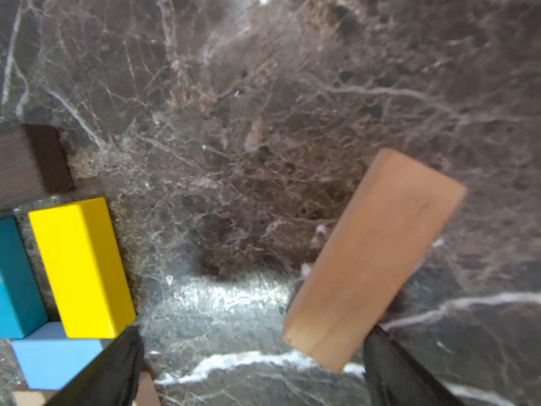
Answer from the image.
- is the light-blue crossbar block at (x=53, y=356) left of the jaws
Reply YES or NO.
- YES
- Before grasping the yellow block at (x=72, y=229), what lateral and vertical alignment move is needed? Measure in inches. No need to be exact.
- Left by 3 inches and up by 1 inch
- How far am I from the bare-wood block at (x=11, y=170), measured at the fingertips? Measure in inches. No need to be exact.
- 5 inches
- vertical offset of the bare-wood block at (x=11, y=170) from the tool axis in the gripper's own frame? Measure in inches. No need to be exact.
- Up by 2 inches
